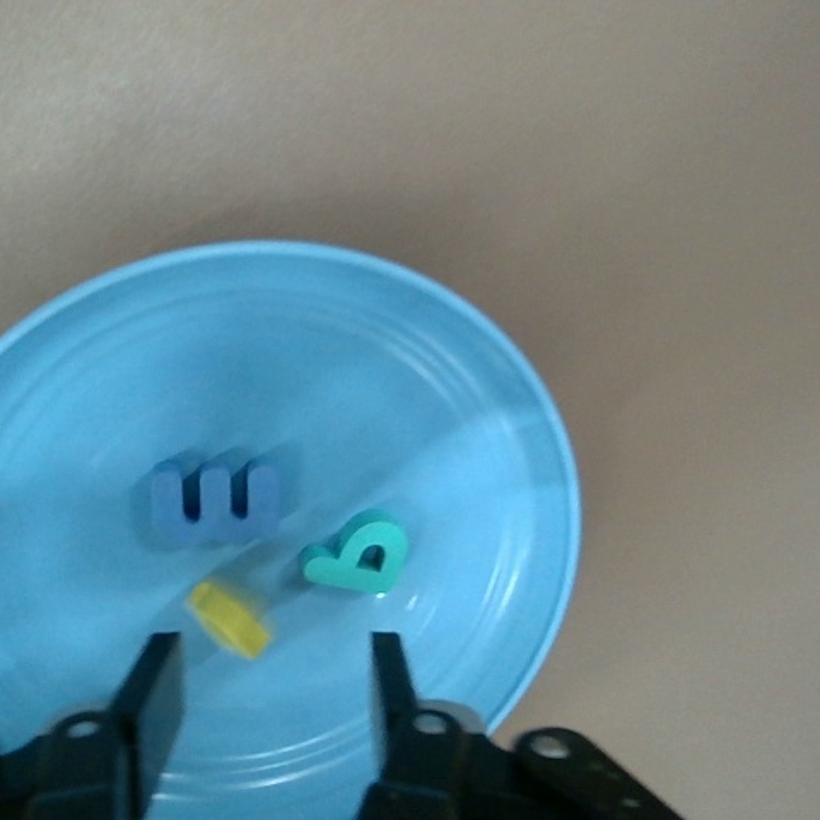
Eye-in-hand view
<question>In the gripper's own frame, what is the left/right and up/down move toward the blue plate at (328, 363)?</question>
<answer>Right 1.4 centimeters, then up 7.5 centimeters</answer>
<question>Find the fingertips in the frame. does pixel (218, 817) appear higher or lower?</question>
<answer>Lower</answer>
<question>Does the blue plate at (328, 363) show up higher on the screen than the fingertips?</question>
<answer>Yes</answer>
